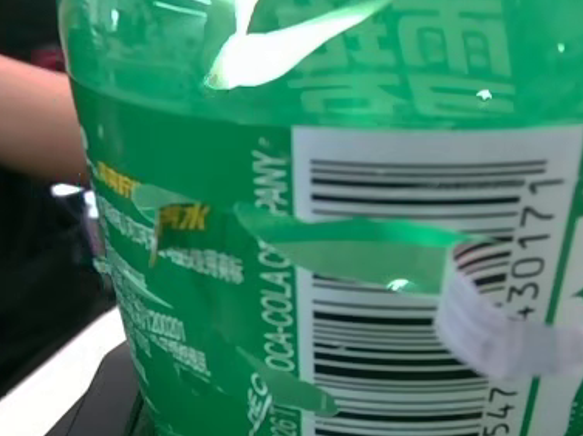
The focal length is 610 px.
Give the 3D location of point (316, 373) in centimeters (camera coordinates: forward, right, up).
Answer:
(5.4, 0.2, -1.4)

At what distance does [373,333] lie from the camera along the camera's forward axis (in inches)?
2.09

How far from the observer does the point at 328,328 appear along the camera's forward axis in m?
0.054

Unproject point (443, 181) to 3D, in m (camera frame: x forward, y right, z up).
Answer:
(0.051, 0.013, 0.003)

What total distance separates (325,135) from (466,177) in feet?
0.040

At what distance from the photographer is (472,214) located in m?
0.052

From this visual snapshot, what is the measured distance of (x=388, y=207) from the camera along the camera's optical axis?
5.3 cm

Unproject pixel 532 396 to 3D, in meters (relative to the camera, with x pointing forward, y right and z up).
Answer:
(0.054, 0.022, -0.016)

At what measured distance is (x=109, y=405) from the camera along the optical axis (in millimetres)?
69

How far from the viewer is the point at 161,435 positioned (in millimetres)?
66

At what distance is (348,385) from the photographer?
0.177 feet

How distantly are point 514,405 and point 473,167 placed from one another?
0.022 metres

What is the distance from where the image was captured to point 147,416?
0.068m

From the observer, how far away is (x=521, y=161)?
2.00 inches
